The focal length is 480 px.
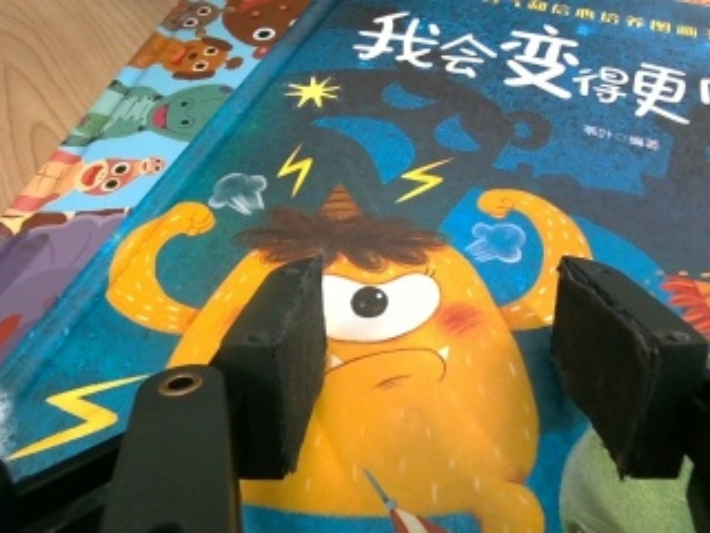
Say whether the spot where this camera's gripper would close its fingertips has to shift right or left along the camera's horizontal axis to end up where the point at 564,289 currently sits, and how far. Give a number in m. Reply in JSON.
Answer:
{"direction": "right", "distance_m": 0.019}

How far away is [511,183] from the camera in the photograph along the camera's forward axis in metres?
0.132

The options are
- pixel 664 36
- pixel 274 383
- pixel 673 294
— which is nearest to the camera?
pixel 274 383

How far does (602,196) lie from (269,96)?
0.109 metres

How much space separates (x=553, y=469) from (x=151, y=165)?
14.3 centimetres

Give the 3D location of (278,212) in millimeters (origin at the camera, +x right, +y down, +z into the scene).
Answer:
(-20, -15, 133)

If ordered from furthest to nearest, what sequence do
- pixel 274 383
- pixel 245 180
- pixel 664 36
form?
1. pixel 664 36
2. pixel 245 180
3. pixel 274 383

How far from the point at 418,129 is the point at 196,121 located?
3.05 inches

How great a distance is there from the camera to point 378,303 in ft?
0.377

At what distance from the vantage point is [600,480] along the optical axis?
0.291 feet

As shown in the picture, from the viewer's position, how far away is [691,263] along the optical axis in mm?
113

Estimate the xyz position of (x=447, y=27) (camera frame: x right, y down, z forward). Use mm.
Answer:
(35, -89, 178)

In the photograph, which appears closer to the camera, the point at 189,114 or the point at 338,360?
the point at 338,360

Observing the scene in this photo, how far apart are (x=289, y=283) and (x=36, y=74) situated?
0.708 ft

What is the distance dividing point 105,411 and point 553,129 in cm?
13.9

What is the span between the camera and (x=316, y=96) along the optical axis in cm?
16.0

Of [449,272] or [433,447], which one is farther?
[449,272]

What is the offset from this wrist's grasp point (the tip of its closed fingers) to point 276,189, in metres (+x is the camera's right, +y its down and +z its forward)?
(-0.041, -0.028, 0.028)

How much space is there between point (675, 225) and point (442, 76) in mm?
87

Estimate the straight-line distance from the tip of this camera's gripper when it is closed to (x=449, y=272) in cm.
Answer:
0.9

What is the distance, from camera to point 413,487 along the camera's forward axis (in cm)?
9.2

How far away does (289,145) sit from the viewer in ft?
0.486

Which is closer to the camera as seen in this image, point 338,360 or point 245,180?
point 338,360

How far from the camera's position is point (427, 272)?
11.8cm

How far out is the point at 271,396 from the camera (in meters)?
0.067

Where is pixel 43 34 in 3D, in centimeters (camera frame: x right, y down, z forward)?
(-15.0, -11.3, 24.8)

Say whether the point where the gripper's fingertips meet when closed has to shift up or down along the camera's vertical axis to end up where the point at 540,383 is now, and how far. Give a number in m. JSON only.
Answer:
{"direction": "down", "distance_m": 0.019}
